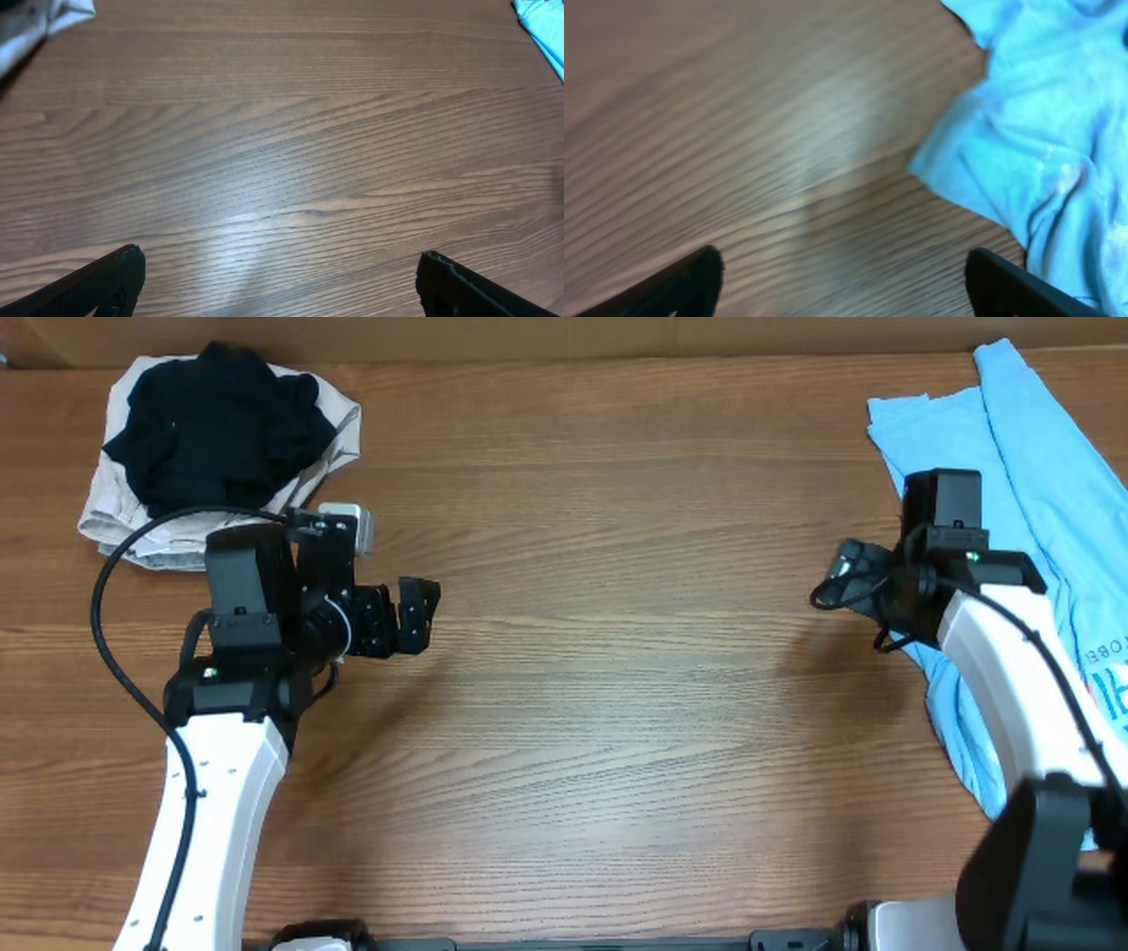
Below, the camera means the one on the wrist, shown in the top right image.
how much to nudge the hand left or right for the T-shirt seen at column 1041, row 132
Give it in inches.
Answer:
Best guess: 4.8in right.
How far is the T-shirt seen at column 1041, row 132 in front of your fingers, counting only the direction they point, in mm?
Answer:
94mm ahead.
